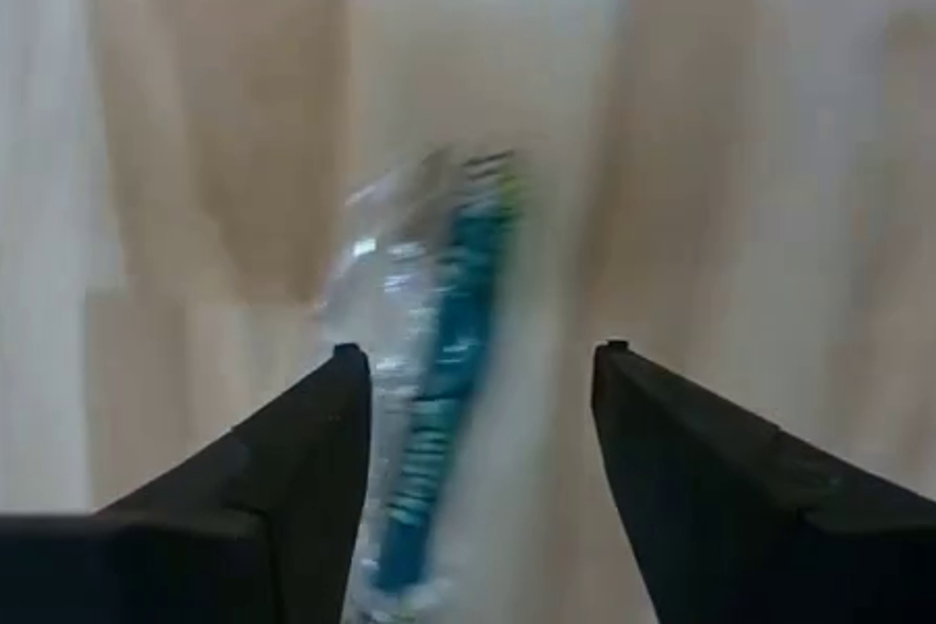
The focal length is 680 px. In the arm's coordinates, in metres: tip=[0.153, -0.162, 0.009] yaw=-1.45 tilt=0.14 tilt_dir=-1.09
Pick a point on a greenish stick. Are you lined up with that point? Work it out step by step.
Greenish stick: pixel (435, 375)
Spot straight below the gripper: (464, 326)
Offset right in the picture ≈ -0.005 m
Offset up in the picture ≈ -0.009 m
Picture right, in the arm's axes = (cos(yaw), sin(yaw)) = (cos(-1.45), sin(-1.45)) = (0.121, -0.993)
Picture up, in the arm's axes = (-sin(yaw), cos(yaw)) = (0.993, 0.121)
Move = offset right · picture right + offset up · picture up = -0.005 · (0.121, -0.993) + (-0.009) · (0.993, 0.121) = (-0.010, 0.004) m
New position = tip + move = (0.153, -0.162) + (-0.010, 0.004) = (0.143, -0.158) m
Length of the move = √((-0.010)² + 0.004²) = 0.011 m
Lined up (within 0.02 m)? 0.011 < 0.02, so yes
